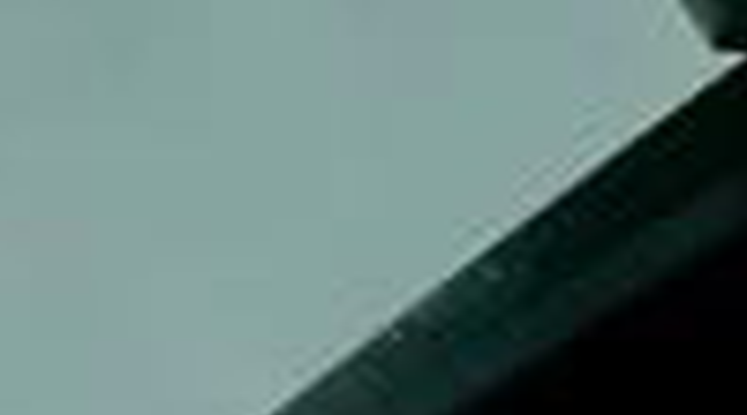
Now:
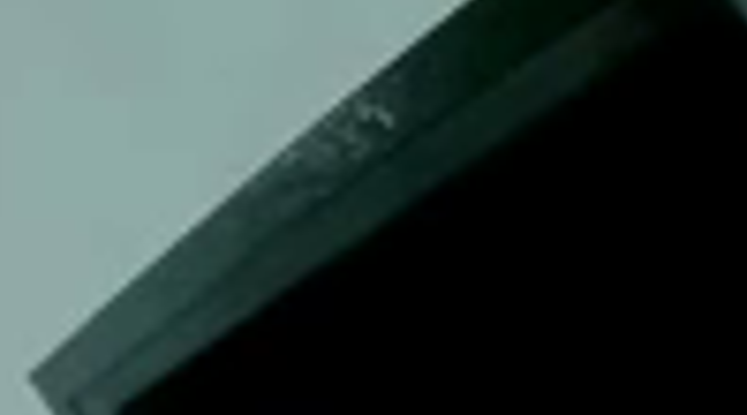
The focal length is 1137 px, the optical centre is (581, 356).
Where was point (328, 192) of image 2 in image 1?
[453, 347]
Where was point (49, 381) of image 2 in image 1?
out of view
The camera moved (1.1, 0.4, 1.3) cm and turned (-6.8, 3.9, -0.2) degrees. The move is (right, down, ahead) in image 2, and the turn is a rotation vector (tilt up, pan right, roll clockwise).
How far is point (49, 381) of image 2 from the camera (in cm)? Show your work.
In image 1: out of view, so can't triangulate
Depth by eye: about 43.6 cm
